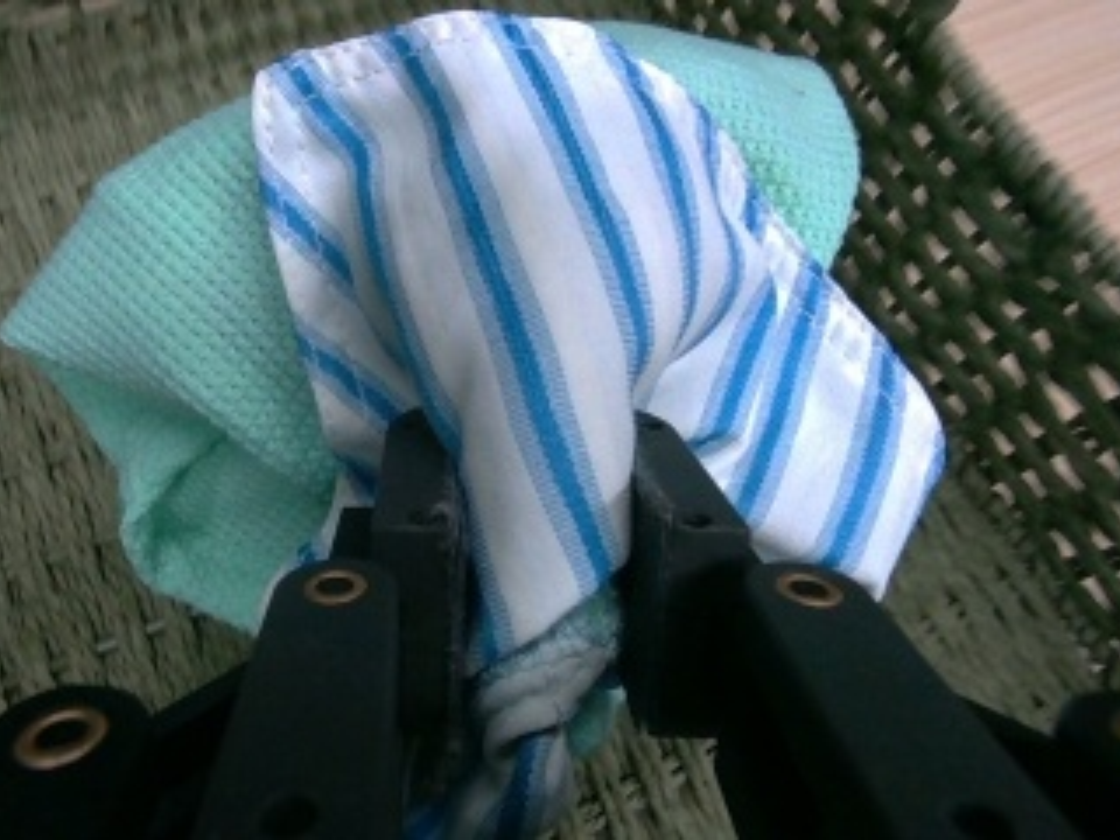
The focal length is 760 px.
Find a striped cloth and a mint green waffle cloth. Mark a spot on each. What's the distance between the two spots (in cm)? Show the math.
Striped cloth: pixel (547, 271), depth ≈ 8.6 cm
Mint green waffle cloth: pixel (152, 323), depth ≈ 10.2 cm
Gap in the image plane ≈ 5.1 cm
Depth gap = 10.2 - 8.6 = 1.6 cm
Total distance = √(gap in the image plane² + depth gap²) = √(5.1² + 1.6²) = 5.3 cm
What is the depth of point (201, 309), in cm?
10.2
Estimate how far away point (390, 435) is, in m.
0.10
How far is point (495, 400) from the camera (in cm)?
8.7
